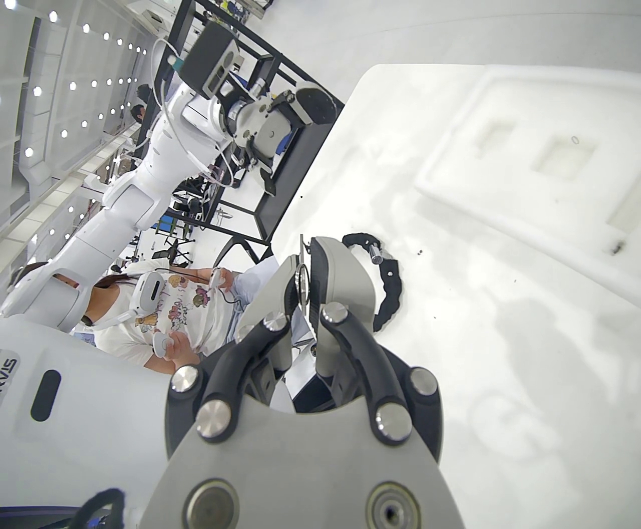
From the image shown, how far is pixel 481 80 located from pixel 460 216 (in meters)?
0.205

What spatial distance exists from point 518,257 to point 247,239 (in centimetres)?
105.1

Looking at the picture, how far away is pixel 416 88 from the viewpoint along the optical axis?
1.554ft

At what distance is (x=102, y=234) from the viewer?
1.629 ft

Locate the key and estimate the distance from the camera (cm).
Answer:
(302, 271), 11.7 cm

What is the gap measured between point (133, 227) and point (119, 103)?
6606mm

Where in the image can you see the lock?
(387, 286)

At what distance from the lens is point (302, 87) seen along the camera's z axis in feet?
0.883

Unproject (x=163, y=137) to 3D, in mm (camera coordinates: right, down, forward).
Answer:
(-265, -205, 409)

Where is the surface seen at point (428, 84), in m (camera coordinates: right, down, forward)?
(0.225, -0.333, 0.452)

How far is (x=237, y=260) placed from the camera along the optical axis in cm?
267.2

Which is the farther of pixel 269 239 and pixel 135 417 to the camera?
pixel 269 239

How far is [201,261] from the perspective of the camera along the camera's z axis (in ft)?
11.579

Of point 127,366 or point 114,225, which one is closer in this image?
point 127,366

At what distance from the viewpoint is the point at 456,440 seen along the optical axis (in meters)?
0.290

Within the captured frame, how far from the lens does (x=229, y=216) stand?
303.2 centimetres

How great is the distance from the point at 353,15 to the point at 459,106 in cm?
245.7

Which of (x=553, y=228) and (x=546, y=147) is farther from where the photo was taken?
(x=546, y=147)

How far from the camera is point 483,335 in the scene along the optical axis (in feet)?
0.983
